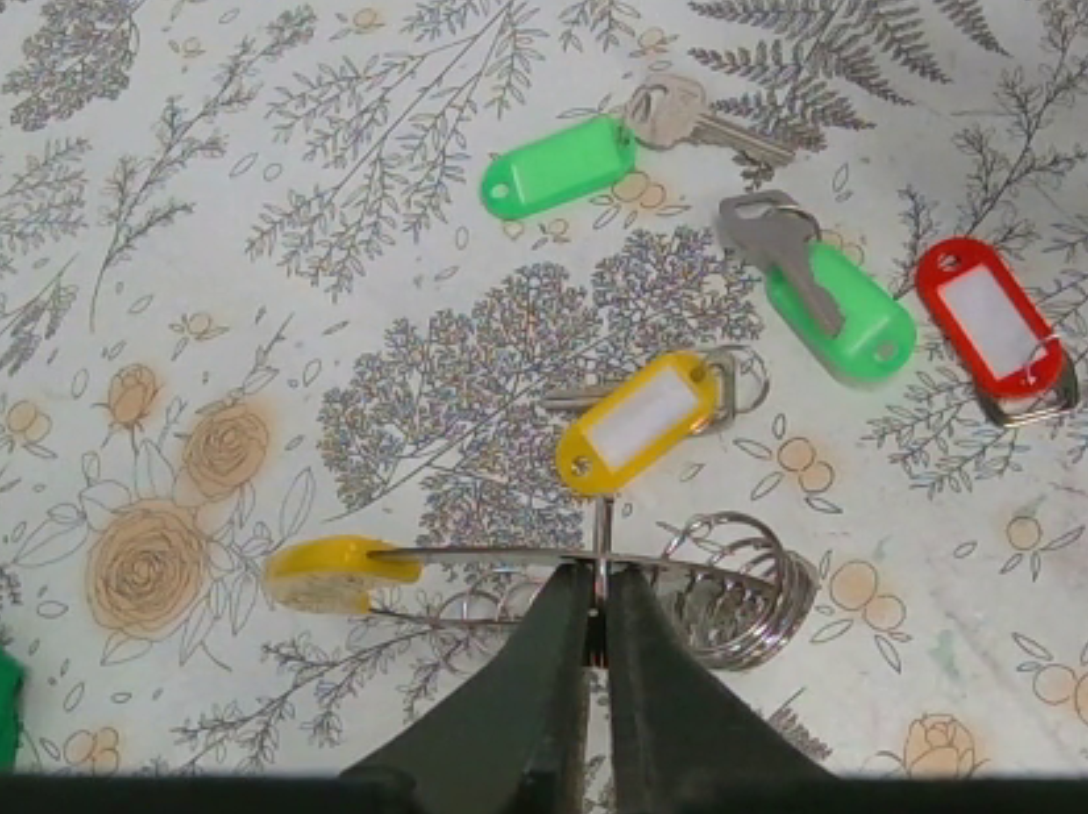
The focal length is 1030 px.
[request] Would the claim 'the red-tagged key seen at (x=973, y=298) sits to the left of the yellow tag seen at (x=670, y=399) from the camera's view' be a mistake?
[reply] yes
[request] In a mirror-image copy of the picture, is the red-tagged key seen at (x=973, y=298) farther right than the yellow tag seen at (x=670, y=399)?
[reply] no
